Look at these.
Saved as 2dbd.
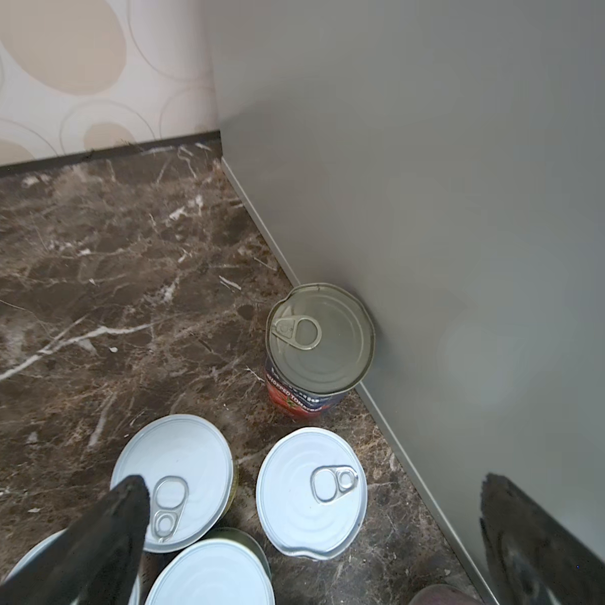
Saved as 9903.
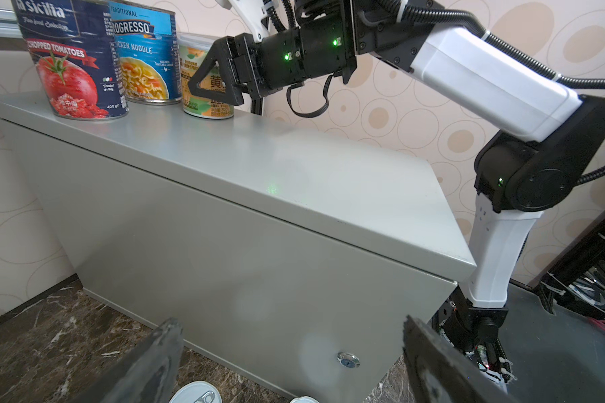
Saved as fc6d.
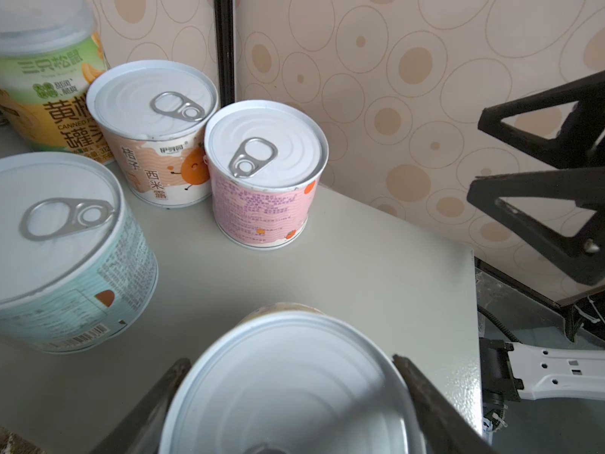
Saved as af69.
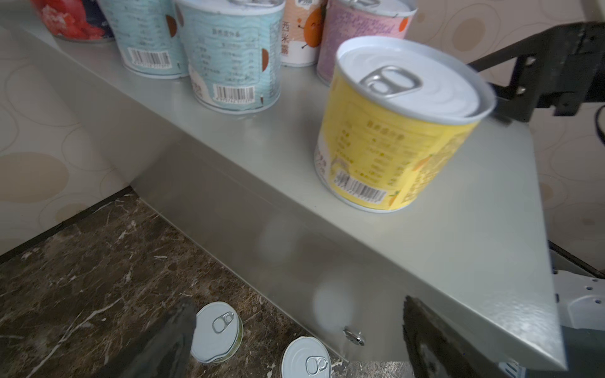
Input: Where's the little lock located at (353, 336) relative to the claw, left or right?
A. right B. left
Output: A. right
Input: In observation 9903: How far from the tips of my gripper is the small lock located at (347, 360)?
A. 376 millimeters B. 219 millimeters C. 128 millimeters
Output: B. 219 millimeters
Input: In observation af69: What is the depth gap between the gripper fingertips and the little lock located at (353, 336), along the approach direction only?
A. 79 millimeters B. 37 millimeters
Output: A. 79 millimeters
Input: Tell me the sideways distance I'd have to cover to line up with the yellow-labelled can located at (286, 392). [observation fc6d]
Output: Left 1 millimeter.
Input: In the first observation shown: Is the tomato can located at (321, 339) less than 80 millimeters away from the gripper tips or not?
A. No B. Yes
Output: A. No
